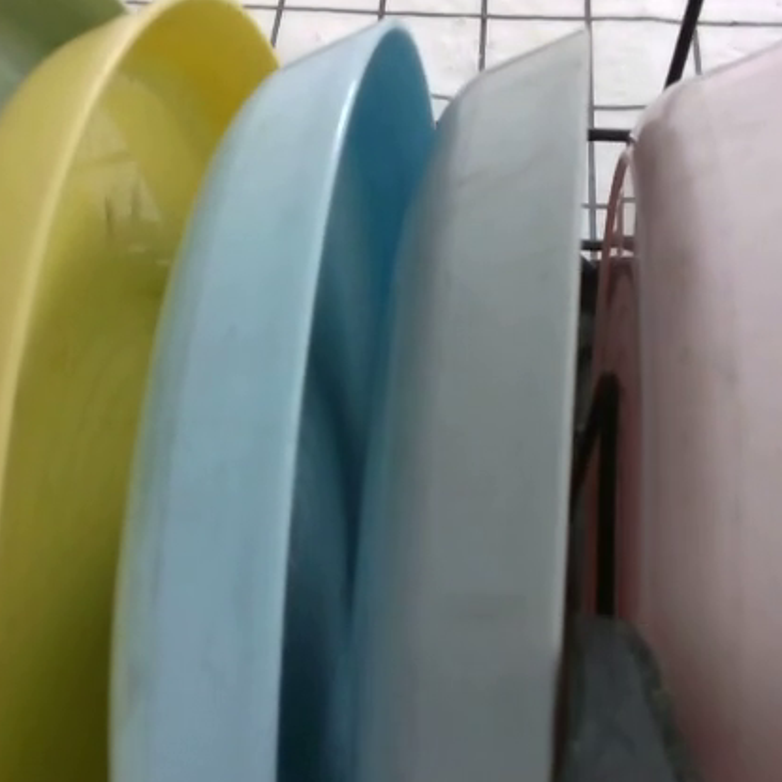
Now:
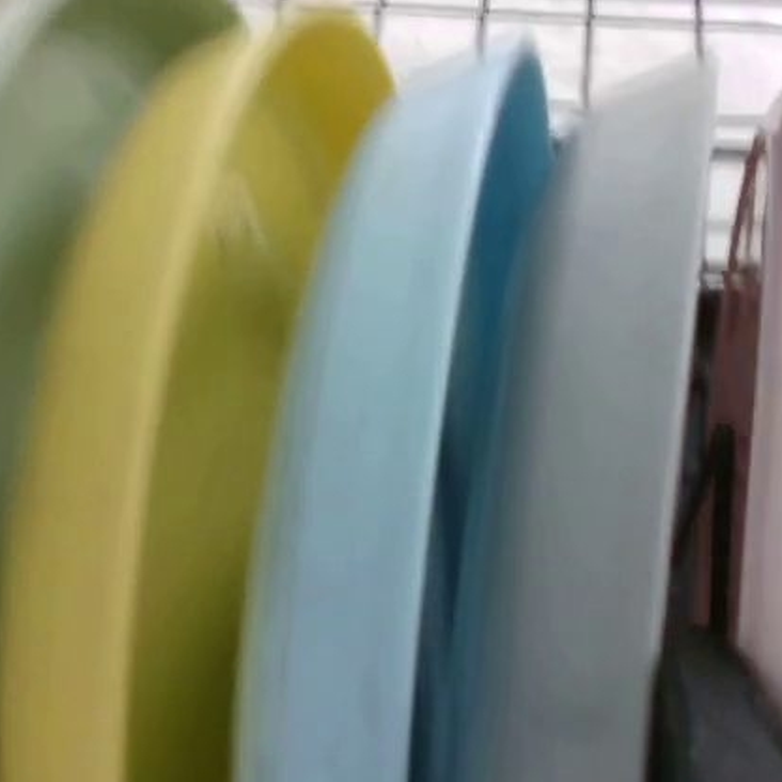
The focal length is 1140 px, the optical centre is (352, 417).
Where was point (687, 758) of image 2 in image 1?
on the gripper
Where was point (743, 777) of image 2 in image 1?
on the gripper
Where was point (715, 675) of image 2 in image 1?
on the gripper
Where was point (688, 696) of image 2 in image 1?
on the gripper
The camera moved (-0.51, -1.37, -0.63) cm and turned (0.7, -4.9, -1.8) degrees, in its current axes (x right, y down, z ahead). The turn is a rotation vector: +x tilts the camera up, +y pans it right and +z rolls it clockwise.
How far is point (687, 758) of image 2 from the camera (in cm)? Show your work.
Same point in image 1: it moves with the camera, so can't triangulate
Depth by eye ~ 8.7 cm
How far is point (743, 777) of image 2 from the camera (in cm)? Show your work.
Same point in image 1: it moves with the camera, so can't triangulate
Depth by eye ~ 8.4 cm
